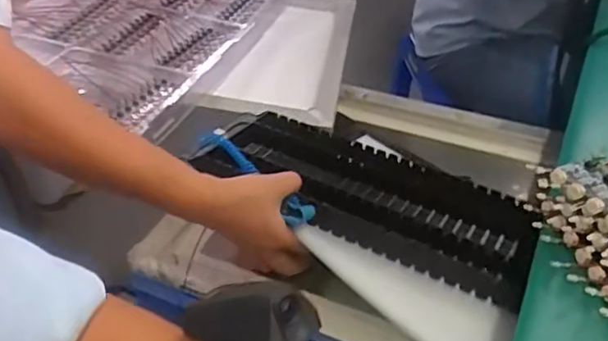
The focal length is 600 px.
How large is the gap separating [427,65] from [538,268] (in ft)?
2.383

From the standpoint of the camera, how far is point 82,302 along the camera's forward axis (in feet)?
1.018

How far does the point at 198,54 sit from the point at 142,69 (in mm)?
89

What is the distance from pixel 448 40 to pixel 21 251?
34.38 inches

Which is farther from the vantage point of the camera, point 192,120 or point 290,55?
point 290,55

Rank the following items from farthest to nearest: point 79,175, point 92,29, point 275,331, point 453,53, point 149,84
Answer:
point 453,53, point 92,29, point 149,84, point 79,175, point 275,331

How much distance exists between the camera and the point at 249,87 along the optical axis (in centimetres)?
84.2

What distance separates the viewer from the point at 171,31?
92.5 centimetres

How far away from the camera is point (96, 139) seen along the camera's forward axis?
519 mm

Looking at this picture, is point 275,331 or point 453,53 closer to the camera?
point 275,331

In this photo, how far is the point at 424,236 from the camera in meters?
0.580

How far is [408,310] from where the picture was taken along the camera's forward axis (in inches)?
22.32

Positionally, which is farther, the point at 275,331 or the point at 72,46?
the point at 72,46

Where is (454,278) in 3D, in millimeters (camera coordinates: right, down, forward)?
(142, 102, 577)

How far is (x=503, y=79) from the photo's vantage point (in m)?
1.009

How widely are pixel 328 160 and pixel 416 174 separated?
103mm

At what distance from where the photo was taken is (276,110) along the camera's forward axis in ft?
2.629

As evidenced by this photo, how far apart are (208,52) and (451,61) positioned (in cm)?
43.1

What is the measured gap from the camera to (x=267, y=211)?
58.4cm

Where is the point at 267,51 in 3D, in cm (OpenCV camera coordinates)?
(-5.5, -18.3, 92.3)

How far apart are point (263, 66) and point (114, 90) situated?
0.221m

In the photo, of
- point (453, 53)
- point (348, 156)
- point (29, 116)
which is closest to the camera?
point (29, 116)

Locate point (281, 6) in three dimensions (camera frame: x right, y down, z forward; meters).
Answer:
(-0.039, -0.291, 1.062)
